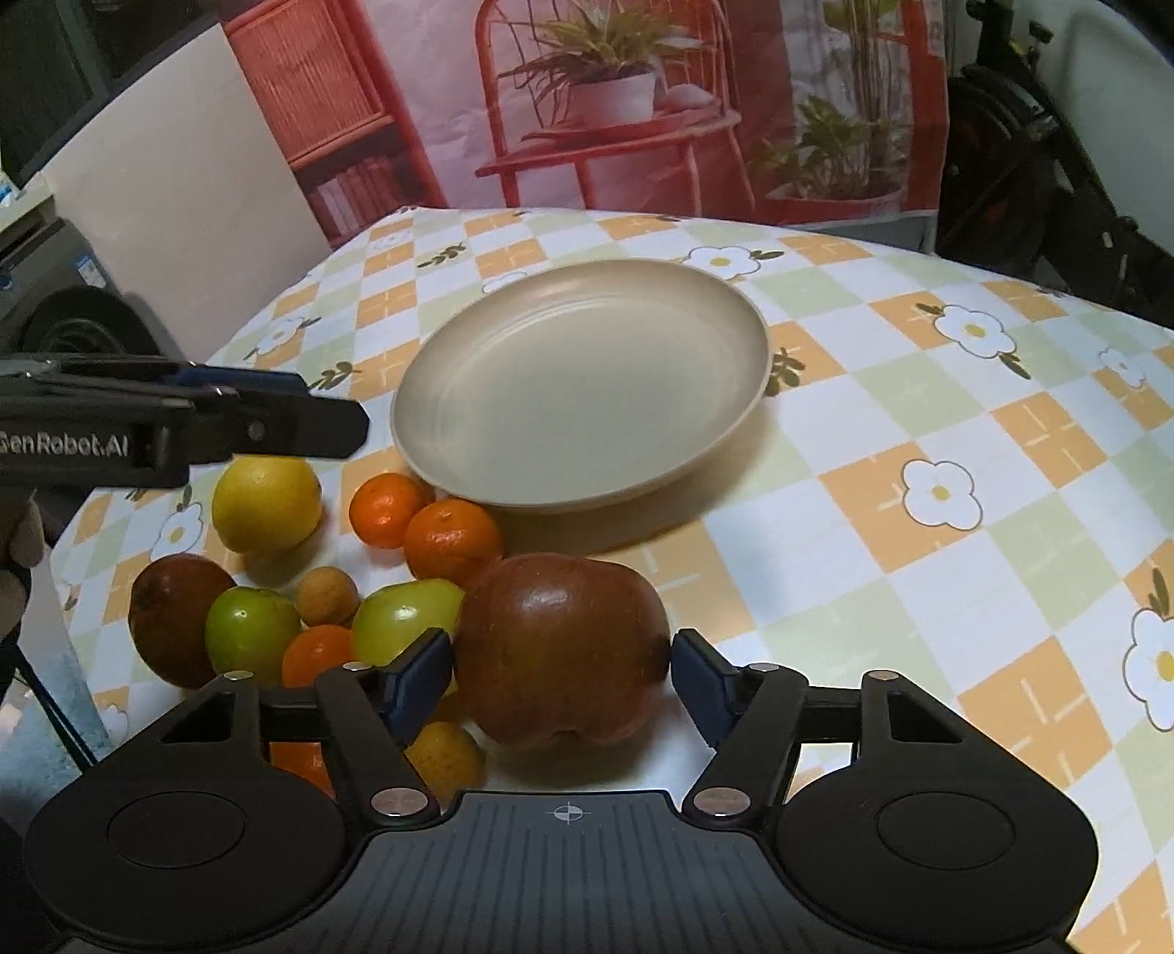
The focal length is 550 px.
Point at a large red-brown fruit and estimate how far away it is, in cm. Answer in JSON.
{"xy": [562, 646], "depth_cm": 12.6}
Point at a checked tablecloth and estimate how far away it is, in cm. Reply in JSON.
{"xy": [954, 412], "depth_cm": 21.7}
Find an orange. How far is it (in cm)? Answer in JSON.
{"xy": [316, 654], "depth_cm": 18.6}
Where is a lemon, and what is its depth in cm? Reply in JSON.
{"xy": [266, 503], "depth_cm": 23.5}
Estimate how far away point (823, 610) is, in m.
0.18
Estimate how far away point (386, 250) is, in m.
0.51
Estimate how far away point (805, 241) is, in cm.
34.3
